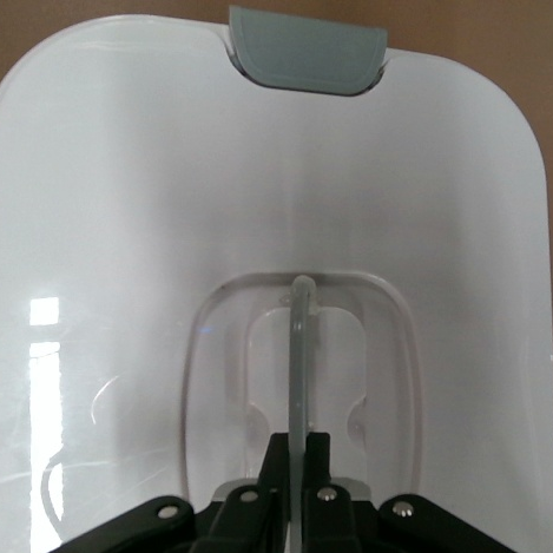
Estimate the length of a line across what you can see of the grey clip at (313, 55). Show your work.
Actual size ~ 6.9 cm
Edges: (234, 43), (380, 66)
Apparent size = sqrt((380 - 234)**2 + (66 - 43)**2) = 148 px
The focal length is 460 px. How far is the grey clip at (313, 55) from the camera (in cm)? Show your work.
Depth = focal length * actual size / apparent size = 460 * 6.9 / 148 = 21.4 cm
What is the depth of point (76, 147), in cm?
19.3
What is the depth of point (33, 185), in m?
0.185
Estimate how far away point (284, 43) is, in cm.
21.4
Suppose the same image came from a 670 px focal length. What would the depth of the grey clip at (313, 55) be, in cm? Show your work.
Depth = focal length * actual size / apparent size = 670 * 6.9 / 148 = 31.2 cm
